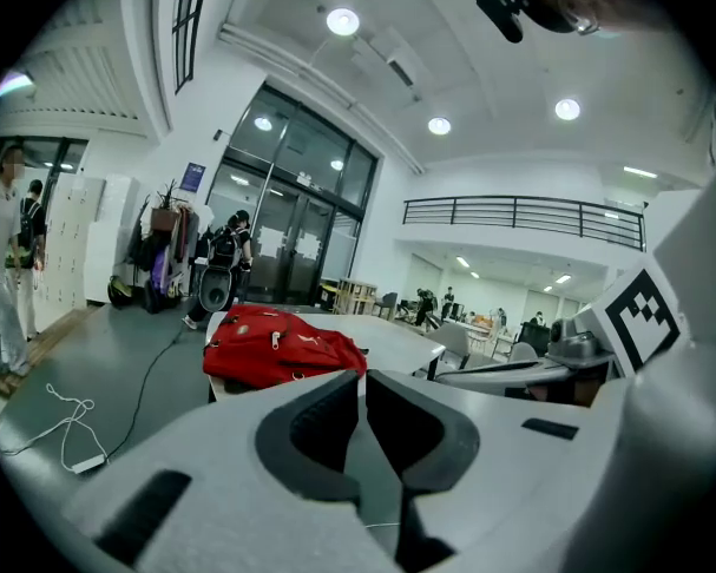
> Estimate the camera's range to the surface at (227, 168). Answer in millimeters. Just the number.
2359
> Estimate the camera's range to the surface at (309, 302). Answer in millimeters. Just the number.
4107
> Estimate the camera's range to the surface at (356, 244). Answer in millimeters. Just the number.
4619
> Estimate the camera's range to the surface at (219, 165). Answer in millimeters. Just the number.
2241
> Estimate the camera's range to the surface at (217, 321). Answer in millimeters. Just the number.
572
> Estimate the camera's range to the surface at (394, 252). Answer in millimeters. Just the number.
5201
